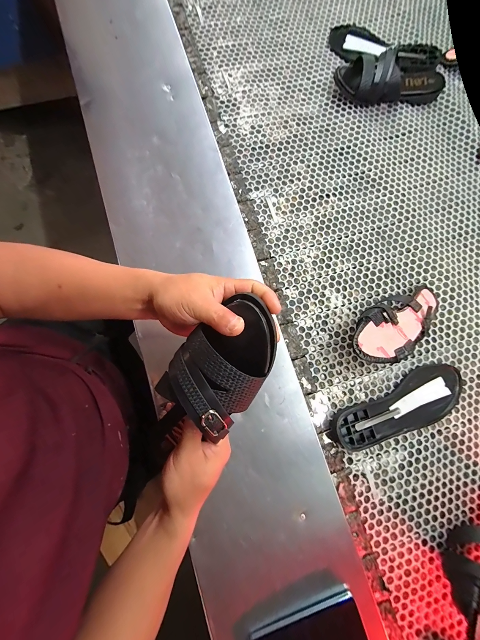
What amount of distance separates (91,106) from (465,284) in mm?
834

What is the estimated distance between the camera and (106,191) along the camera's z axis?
441 millimetres

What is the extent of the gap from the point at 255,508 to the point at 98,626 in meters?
0.209

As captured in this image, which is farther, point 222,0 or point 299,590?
point 222,0

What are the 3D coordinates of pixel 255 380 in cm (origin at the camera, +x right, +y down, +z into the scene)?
(1.5, 5.8, 22.9)

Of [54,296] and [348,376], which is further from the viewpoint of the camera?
[348,376]

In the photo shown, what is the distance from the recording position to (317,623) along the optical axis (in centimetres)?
33.4

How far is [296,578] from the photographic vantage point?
13.84 inches

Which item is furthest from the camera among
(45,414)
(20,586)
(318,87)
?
(318,87)

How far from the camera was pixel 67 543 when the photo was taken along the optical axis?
22.2cm

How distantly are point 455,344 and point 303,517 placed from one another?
40.6cm

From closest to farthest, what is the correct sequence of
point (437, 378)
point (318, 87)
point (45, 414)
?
point (45, 414), point (437, 378), point (318, 87)

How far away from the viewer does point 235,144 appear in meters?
0.501

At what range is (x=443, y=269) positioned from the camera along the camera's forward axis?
0.465 m

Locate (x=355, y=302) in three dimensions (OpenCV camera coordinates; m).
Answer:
(0.221, -0.034, 0.455)

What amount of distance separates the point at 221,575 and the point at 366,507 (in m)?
0.248

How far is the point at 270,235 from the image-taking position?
1.545ft

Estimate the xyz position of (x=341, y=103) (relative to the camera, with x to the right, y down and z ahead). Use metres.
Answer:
(0.223, -0.476, 0.524)

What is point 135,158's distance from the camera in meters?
0.469

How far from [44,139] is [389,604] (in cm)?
226.5

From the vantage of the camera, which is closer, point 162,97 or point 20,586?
point 20,586

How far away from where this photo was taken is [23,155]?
140.6 centimetres

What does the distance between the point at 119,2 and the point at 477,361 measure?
103.3 cm
